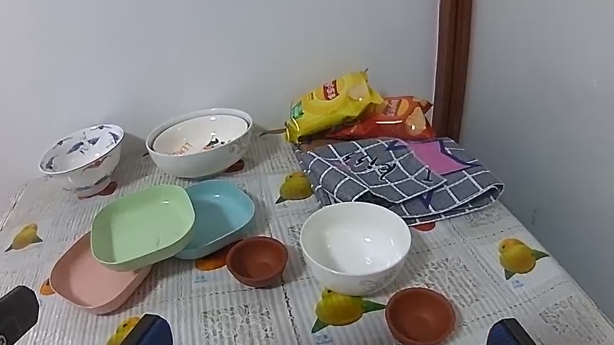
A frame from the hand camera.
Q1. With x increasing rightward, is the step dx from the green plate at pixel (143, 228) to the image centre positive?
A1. Yes.

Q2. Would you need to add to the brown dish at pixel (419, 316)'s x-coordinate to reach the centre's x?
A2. No.

